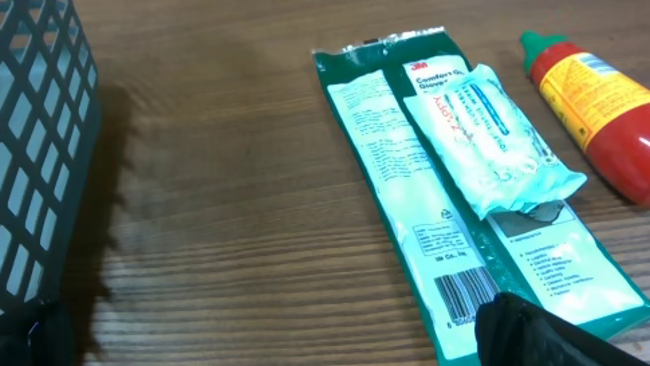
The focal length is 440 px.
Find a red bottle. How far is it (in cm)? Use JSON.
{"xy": [642, 141], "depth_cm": 28.1}
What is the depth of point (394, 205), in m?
0.313
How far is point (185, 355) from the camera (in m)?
0.276
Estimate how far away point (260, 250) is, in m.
0.315
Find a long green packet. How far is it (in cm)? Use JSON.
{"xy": [531, 254], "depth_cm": 28.3}
